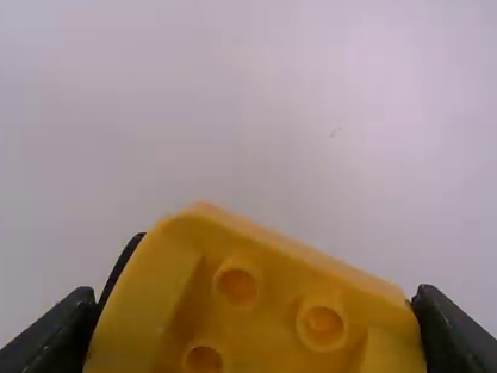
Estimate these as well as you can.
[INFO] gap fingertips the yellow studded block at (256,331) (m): 0.011
